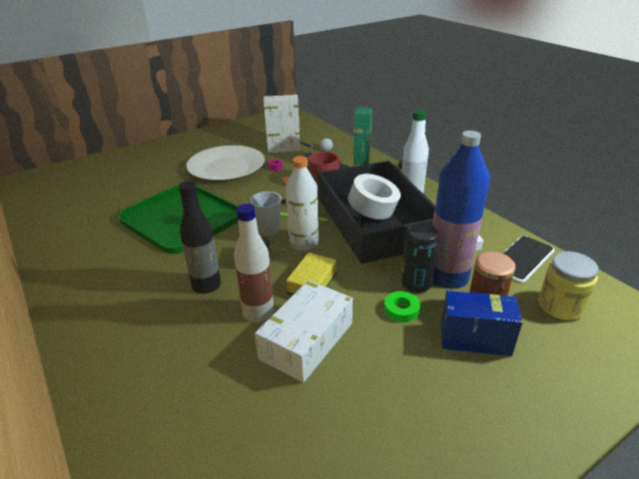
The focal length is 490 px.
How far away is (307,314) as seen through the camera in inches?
32.90

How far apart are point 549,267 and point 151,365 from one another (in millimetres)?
727

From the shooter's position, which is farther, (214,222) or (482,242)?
(214,222)

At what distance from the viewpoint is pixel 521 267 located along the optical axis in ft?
3.34

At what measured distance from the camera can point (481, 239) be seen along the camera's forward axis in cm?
107.5

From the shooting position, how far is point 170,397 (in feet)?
2.55

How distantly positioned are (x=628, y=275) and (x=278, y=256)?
68.56 inches

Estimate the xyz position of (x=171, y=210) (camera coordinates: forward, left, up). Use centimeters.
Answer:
(124.4, 37.7, 7.5)

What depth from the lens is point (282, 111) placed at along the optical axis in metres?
1.45

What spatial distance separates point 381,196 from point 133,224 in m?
0.61

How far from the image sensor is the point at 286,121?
1465mm

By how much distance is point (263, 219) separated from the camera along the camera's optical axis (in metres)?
1.11

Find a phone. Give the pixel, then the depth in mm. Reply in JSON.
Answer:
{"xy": [527, 256], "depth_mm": 1049}

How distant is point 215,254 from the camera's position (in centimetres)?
95.8

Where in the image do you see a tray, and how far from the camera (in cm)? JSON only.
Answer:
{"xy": [167, 214], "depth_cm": 122.9}

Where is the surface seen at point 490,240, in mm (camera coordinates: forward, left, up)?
(1114, -390, -3)

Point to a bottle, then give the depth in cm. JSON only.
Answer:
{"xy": [416, 152], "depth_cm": 117.6}

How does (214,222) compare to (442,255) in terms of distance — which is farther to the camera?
(214,222)

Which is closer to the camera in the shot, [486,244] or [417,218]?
[486,244]

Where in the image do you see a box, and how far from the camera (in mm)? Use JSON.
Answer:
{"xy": [480, 322], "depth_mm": 803}

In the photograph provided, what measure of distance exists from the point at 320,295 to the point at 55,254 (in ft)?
2.10
